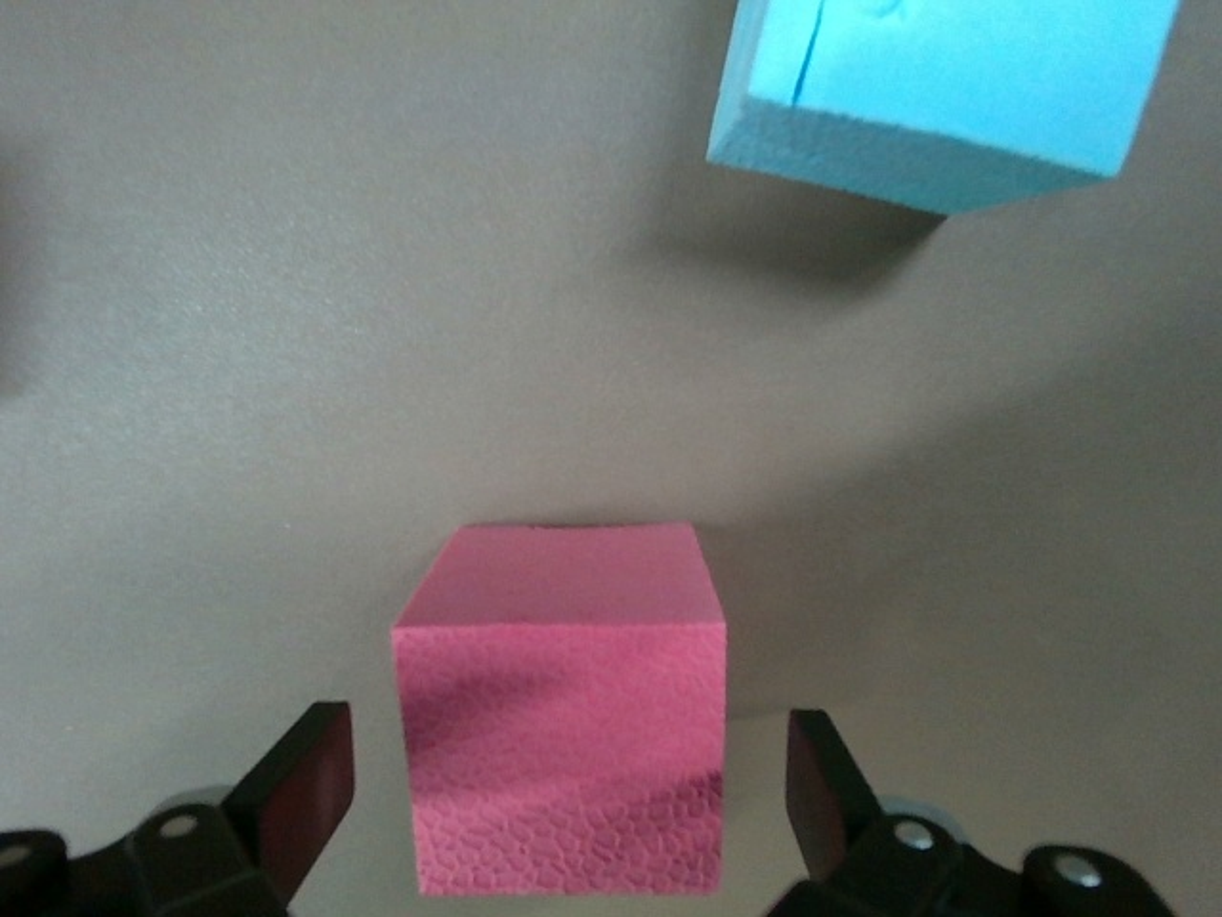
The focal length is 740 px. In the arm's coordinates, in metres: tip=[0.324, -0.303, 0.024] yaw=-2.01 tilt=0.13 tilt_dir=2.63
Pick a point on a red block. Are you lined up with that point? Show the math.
Red block: pixel (562, 707)
Where the gripper would land: (570, 746)
Error right in the picture ≈ 0.001 m
Error up in the picture ≈ 0.024 m
Picture right, in the arm's axes = (cos(yaw), sin(yaw)) = (cos(-2.01), sin(-2.01)) = (-0.425, -0.905)
Picture up, in the arm's axes = (-sin(yaw), cos(yaw)) = (0.905, -0.425)
Move = error right · picture right + error up · picture up = 0.001 · (-0.425, -0.905) + 0.024 · (0.905, -0.425) = (0.021, -0.011) m
New position = tip + move = (0.324, -0.303) + (0.021, -0.011) = (0.345, -0.314) m
Length of the move = √(0.021² + (-0.011)²) = 0.024 m
Lined up (within 0.02 m)? 0.024 ≥ 0.02, so no
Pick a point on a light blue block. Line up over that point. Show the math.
Light blue block: pixel (946, 98)
Where the gripper would land: (570, 746)
Error right in the picture ≈ 0.062 m
Error up in the picture ≈ 0.125 m
Picture right, in the arm's axes = (cos(yaw), sin(yaw)) = (cos(-2.01), sin(-2.01)) = (-0.425, -0.905)
Picture up, in the arm's axes = (-sin(yaw), cos(yaw)) = (0.905, -0.425)
Move = error right · picture right + error up · picture up = 0.062 · (-0.425, -0.905) + 0.125 · (0.905, -0.425) = (0.087, -0.109) m
New position = tip + move = (0.324, -0.303) + (0.087, -0.109) = (0.411, -0.412) m
Length of the move = √(0.087² + (-0.109)²) = 0.139 m
Lined up already (within 0.02 m)? 0.139 ≥ 0.02, so no
